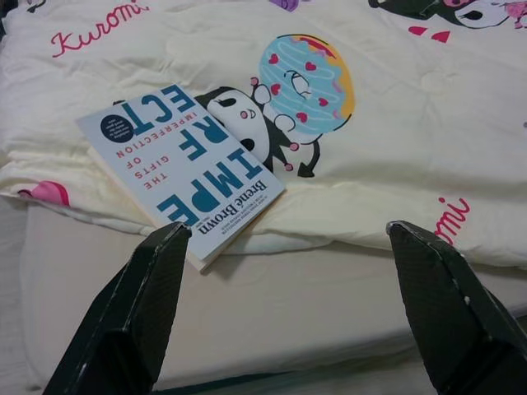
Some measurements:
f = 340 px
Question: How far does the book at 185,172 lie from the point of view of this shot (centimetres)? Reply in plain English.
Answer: The book at 185,172 has a depth from the camera of 36.4 centimetres.

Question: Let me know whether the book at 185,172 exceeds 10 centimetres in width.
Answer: yes

